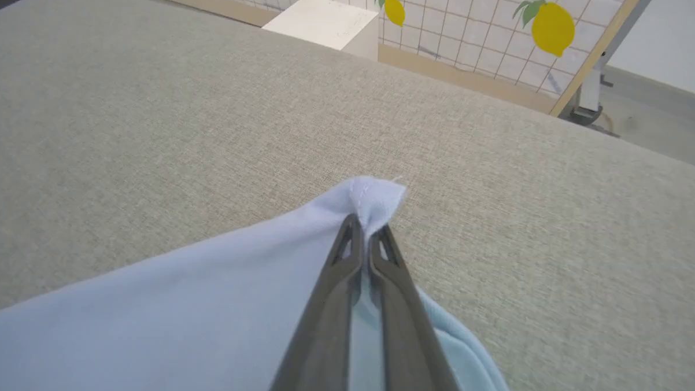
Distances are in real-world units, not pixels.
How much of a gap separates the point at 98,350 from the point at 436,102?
24.3cm

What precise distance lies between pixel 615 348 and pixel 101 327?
231mm

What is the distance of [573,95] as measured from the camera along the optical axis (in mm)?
648

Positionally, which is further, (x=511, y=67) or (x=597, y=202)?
(x=511, y=67)

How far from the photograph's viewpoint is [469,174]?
0.171 m

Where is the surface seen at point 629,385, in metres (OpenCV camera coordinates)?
(0.119, 0.080, 0.110)

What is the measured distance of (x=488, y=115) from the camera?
205 mm

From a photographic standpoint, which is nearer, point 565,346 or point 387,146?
point 565,346

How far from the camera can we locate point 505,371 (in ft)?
0.378

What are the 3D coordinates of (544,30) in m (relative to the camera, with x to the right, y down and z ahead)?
(0.389, -0.324, 0.537)

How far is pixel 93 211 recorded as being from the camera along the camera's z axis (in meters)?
0.163

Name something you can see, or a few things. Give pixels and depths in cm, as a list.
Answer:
- white box (324, 23): 68.5 cm
- lemon-patterned grid panel (503, 29): 57.5 cm

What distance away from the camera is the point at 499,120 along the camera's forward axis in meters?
0.202

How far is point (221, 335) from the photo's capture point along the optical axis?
124 mm

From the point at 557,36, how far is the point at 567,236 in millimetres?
585

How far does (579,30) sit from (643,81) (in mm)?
327

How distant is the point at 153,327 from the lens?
127 millimetres

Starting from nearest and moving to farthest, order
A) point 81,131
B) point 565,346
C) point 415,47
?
point 565,346 → point 81,131 → point 415,47
